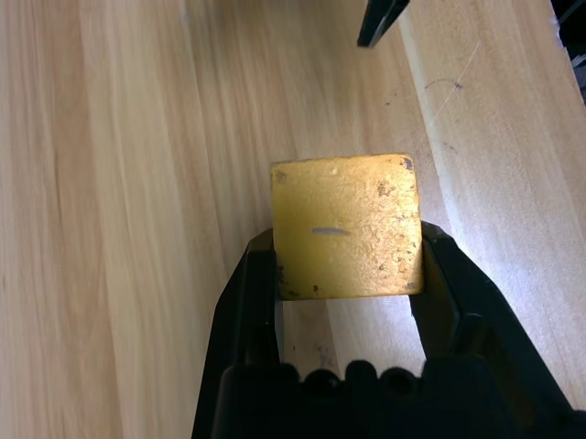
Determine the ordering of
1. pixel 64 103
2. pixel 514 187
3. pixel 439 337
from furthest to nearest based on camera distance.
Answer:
pixel 64 103
pixel 514 187
pixel 439 337

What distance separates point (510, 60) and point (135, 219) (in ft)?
0.848

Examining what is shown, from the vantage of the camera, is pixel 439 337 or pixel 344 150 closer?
pixel 439 337

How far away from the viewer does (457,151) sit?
22.0 centimetres

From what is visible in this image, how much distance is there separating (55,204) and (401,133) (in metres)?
0.236

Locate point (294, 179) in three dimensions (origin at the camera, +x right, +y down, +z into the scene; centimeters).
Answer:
(0.0, -1.1, 10.1)

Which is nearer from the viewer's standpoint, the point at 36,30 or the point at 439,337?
the point at 439,337

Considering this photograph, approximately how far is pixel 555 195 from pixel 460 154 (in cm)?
5.8

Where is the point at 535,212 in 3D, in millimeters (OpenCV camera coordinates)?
(141, -5, 210)

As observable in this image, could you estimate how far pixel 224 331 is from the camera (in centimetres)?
8.1

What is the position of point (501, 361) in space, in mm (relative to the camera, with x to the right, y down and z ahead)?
(42, 28, 72)

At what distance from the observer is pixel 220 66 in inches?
9.63

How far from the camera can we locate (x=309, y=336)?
21.5cm

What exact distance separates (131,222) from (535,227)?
24.9 cm

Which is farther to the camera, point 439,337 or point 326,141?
point 326,141

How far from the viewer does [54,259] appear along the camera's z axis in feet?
0.793

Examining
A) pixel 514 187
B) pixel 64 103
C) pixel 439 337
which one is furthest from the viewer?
pixel 64 103

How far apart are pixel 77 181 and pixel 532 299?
0.971ft

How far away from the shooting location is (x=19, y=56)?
266 millimetres

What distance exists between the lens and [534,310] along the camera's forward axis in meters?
0.203

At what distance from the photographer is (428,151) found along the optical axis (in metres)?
0.222

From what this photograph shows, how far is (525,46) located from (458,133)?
2.76 inches

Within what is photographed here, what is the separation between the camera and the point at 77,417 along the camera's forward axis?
0.739ft
